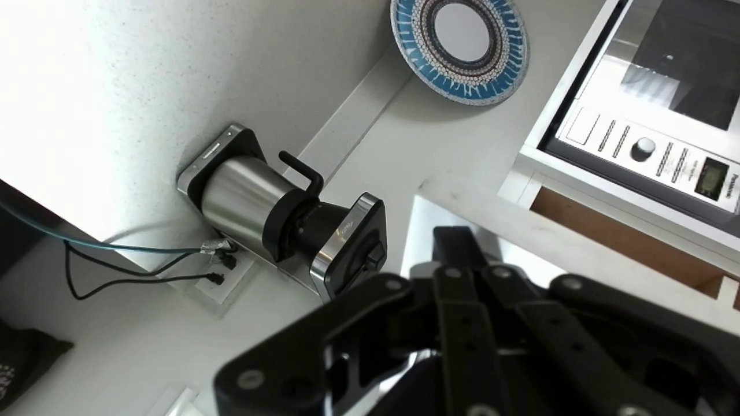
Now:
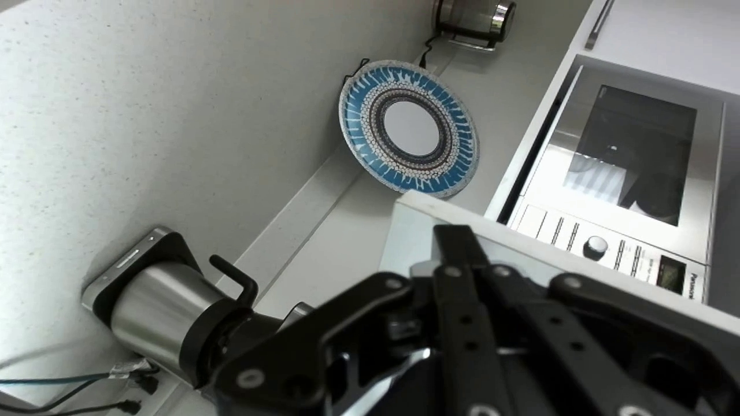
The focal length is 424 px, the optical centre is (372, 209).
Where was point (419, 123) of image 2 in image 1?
[470, 27]
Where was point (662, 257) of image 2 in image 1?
[707, 159]
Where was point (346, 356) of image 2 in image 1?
on the gripper
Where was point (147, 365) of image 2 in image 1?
[227, 245]
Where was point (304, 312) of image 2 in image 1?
[370, 202]
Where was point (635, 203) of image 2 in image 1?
[686, 111]
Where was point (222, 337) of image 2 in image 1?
[298, 220]
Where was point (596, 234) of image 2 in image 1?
[646, 136]
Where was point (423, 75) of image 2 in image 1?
out of view
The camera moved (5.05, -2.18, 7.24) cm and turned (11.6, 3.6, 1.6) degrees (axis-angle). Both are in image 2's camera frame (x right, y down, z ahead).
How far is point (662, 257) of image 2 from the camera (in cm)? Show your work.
Same point in image 1: (707, 159)
Lens distortion: small
With the camera's turn undone = (707, 159) rotated by (-11.6, -3.6, -1.6) degrees = (664, 237)
Disparity in y = 237 - 257 = -20 px
Pixels from centre = 237 - 209 = 28 px
Depth = (focal length * move down - pixels from centre * move ahead) / disparity = (424 * (-2.18) - 28 * 7.24) / (-20) = (-924.32 - 202.72) / (-20) = -1127.04 / (-20) = 56.4 cm
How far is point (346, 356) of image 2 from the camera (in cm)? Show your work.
Same point in image 1: it moves with the camera, so can't triangulate
Estimated depth ~ 10.3 cm
